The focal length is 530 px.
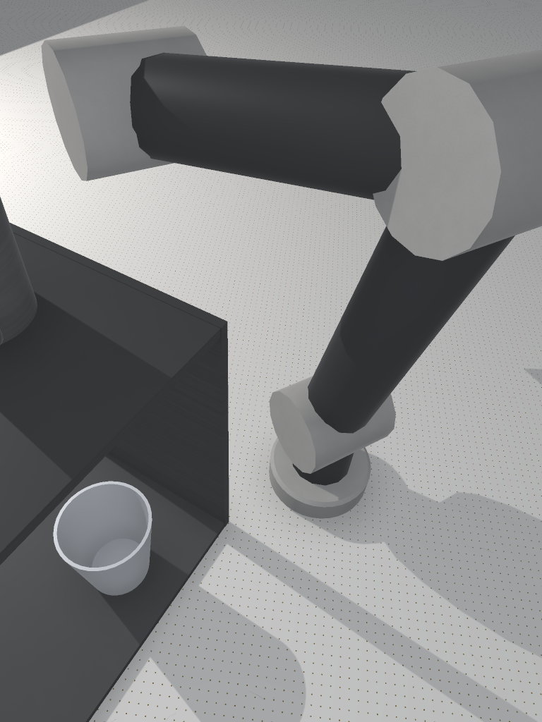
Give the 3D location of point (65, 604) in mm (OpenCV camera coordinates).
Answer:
(-202, 240, 521)

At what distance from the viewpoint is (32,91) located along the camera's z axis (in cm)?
137.7

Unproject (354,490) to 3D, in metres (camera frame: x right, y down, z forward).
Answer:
(0.094, 0.145, 0.594)

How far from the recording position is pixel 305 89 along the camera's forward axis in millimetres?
293

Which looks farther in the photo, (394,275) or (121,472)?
(121,472)

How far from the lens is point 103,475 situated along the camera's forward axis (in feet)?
2.03

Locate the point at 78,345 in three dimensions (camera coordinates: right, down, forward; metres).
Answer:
(-0.127, -0.011, 0.351)

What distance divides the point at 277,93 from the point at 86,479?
0.48 m

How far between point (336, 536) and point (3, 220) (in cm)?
45.7

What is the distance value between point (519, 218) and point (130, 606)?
0.48m

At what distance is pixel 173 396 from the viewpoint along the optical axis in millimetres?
466

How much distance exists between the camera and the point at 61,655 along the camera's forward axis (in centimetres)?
49.1

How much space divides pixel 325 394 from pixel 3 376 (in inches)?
10.25

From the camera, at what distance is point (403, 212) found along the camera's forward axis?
28.6 centimetres

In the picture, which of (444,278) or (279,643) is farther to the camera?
(279,643)

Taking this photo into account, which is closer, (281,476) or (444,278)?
(444,278)

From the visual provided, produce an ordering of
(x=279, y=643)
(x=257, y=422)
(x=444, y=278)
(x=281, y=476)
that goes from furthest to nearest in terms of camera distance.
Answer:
1. (x=257, y=422)
2. (x=281, y=476)
3. (x=279, y=643)
4. (x=444, y=278)

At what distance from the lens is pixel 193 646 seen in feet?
1.67

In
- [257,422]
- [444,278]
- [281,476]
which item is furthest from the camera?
[257,422]

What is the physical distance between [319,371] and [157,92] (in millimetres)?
258

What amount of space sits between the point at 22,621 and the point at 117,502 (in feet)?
0.46

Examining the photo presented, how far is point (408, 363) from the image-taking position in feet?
1.33

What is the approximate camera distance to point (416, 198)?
0.27 meters
